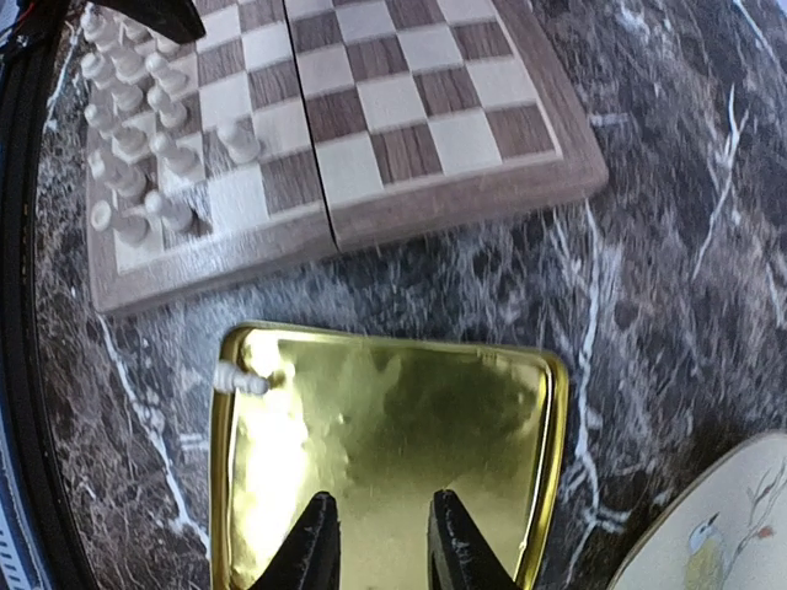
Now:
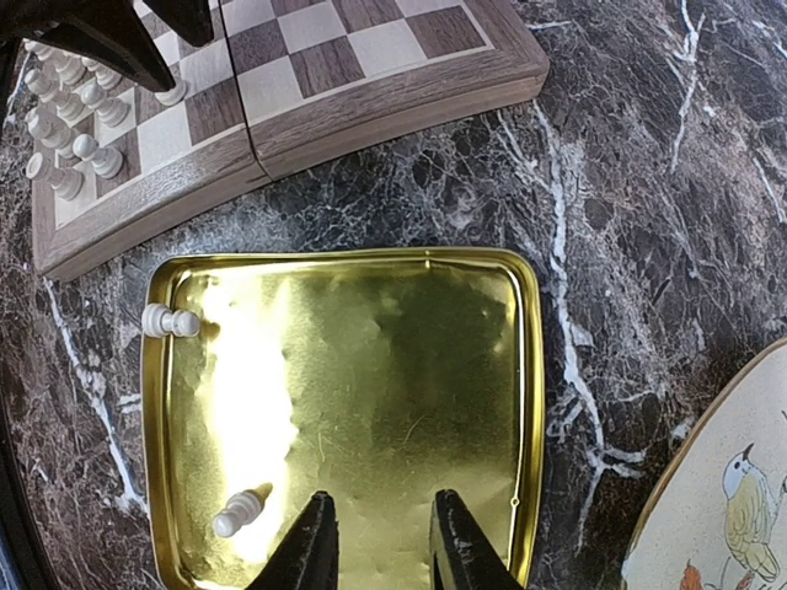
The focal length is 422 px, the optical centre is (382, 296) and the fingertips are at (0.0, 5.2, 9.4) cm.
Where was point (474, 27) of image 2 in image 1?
[547, 131]
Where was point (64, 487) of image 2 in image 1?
[114, 506]
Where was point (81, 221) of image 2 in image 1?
[147, 271]
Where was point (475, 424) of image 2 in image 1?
[498, 485]
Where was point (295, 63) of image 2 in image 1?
[376, 145]
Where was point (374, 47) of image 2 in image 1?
[453, 139]
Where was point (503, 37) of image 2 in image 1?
[571, 143]
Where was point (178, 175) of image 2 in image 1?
[254, 244]
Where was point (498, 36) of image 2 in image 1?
[567, 142]
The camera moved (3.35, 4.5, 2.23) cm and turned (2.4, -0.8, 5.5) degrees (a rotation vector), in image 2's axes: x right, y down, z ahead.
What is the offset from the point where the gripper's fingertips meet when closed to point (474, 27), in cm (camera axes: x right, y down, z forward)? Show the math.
In image 1: (547, 131)
Lens distortion: too large to triangulate
Estimated depth ≈ 17.3 cm
Right of the camera ≈ 4.4 cm
Down from the camera ≈ -13.0 cm
From the fingertips = (right, down, depth) - fingertips = (4.4, -13.0, 17.3) - (0.0, 5.2, 9.4) = (4.4, -18.2, 7.9) cm
Between the fingers? no
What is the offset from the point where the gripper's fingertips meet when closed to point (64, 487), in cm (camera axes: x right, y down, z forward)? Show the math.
In image 1: (114, 506)
Lens distortion: too large to triangulate
Estimated depth ≈ 18.2 cm
Right of the camera ≈ -18.8 cm
Down from the camera ≈ 11.3 cm
From the fingertips = (right, down, depth) - fingertips = (-18.8, 11.3, 18.2) - (0.0, 5.2, 9.4) = (-18.8, 6.1, 8.8) cm
Between the fingers? no
